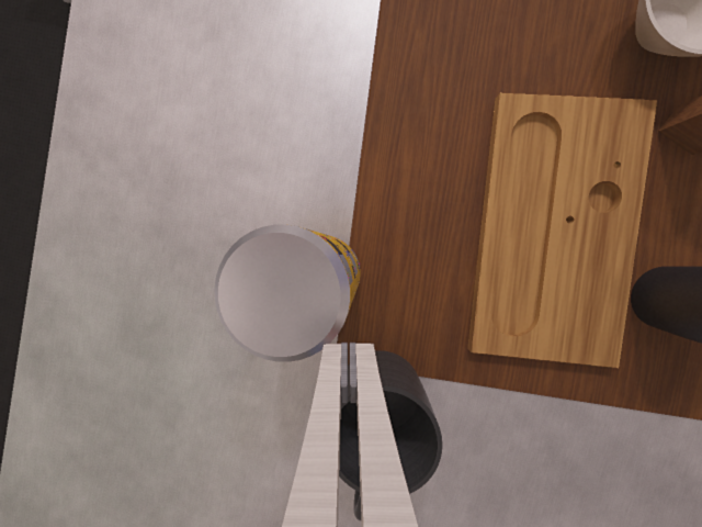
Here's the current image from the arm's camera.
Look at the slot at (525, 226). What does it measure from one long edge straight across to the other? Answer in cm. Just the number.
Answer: 3.8
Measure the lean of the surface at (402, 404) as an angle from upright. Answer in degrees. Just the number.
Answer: 90
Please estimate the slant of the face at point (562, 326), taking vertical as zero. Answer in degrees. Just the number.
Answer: 90
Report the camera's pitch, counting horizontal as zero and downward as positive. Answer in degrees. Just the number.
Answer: 85
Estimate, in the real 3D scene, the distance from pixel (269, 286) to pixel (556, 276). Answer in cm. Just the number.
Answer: 22.5
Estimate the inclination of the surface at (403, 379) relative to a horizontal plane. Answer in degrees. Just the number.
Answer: 89
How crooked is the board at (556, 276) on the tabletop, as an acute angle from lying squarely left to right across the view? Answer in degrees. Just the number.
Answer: 85
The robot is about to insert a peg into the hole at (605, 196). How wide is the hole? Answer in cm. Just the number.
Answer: 2.5
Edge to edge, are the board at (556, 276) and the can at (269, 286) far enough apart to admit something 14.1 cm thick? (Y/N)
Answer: N.
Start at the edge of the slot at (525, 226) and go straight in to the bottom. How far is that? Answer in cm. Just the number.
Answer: 0.6
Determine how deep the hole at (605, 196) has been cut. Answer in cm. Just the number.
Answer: 0.9
